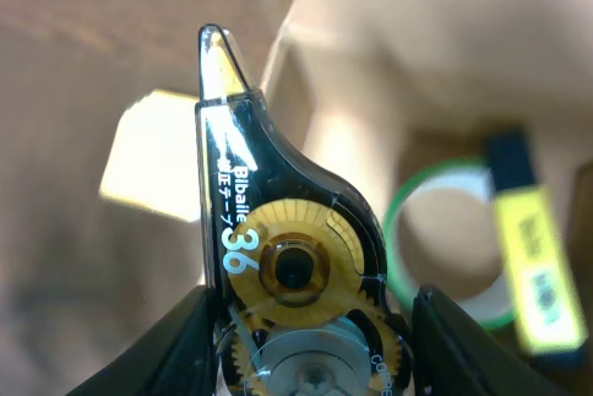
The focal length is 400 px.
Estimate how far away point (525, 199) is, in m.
0.193
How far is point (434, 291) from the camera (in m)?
0.085
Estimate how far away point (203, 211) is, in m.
0.082
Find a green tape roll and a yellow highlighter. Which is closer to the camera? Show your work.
Green tape roll: pixel (468, 168), depth ≈ 22.6 cm
Yellow highlighter: pixel (550, 320), depth ≈ 18.3 cm
Compare the depths: 18.3 < 22.6
Closer to the camera: yellow highlighter
